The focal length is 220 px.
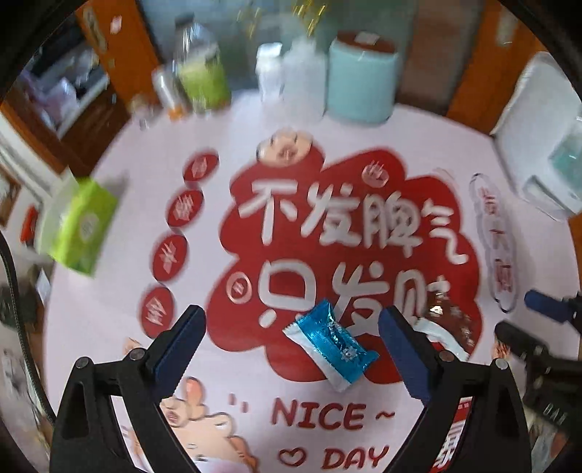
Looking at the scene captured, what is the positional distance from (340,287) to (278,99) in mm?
300

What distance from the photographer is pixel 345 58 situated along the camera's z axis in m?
0.208

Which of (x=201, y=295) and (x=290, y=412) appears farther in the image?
(x=201, y=295)

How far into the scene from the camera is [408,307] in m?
0.202

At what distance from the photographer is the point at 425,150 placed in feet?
0.915

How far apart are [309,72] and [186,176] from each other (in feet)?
0.737

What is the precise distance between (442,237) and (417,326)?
0.376ft

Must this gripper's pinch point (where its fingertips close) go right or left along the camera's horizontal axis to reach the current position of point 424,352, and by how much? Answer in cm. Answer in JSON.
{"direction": "right", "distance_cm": 5.3}

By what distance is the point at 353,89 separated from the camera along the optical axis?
0.245m

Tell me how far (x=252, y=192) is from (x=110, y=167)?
0.331 metres

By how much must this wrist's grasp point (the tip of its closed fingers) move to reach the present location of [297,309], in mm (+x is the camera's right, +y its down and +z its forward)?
(7, 26, 80)

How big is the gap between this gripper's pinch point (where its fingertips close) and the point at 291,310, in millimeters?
85

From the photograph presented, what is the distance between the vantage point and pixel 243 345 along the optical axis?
7.89 inches

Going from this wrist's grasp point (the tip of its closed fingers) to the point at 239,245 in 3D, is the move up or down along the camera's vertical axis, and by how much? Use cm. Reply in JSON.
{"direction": "up", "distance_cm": 3.6}

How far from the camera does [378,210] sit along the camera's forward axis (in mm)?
244

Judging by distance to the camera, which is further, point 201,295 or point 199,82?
point 199,82

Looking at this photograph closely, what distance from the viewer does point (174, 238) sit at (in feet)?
0.814

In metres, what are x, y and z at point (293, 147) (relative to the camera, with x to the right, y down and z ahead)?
(0.005, -0.136, 0.288)

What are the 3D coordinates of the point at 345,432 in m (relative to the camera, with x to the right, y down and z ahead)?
(0.055, 0.184, 0.160)

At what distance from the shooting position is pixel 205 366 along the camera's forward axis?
0.193 m

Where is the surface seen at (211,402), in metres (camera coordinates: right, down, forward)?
(-0.080, 0.160, 0.178)

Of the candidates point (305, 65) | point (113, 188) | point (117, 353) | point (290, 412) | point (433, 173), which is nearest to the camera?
point (290, 412)

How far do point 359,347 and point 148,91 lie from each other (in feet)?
1.910

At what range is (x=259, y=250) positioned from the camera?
0.236m

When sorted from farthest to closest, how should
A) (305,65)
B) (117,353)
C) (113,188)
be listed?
(113,188)
(305,65)
(117,353)

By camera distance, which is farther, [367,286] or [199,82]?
[199,82]

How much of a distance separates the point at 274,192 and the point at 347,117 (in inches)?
6.90
